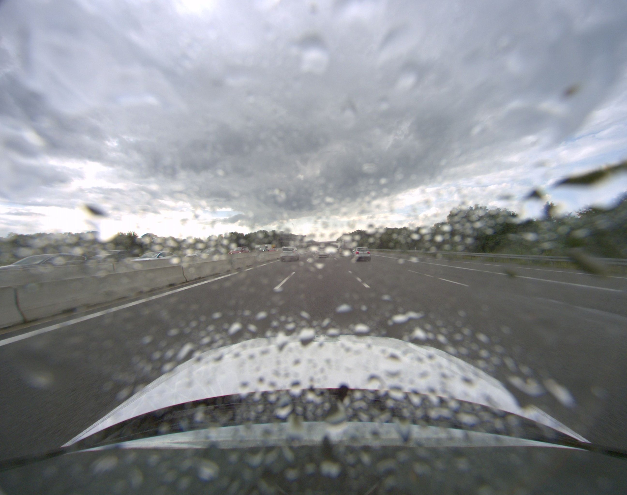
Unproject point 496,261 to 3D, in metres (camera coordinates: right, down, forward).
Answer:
(16.41, 1.41, 21.55)

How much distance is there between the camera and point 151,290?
8.87 metres

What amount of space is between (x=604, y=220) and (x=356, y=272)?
25344 mm

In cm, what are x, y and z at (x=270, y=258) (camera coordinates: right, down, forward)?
(-601, 155, 2980)

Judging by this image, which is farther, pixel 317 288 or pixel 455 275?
pixel 455 275

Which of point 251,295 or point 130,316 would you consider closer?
point 130,316

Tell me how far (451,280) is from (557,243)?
29.6 m

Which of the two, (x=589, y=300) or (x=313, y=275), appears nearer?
(x=589, y=300)

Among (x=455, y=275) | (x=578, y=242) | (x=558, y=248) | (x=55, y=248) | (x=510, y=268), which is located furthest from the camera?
(x=55, y=248)

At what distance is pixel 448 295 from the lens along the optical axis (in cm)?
707

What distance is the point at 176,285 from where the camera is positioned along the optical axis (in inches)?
405

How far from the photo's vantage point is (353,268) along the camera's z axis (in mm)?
16397

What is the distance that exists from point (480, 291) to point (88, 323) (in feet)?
34.6

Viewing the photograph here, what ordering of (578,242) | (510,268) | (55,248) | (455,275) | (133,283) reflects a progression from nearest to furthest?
(133,283), (455,275), (510,268), (578,242), (55,248)

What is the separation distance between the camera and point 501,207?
53.9 metres

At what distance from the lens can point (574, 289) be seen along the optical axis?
773 centimetres

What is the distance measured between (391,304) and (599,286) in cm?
802

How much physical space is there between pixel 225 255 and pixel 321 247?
40.9 feet

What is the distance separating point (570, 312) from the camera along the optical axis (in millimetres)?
5123

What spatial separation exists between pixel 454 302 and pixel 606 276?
413 inches

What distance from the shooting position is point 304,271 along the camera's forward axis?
14916 mm

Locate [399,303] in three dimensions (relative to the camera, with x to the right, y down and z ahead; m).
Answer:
(2.15, 1.49, 6.15)

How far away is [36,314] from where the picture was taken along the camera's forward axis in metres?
5.29
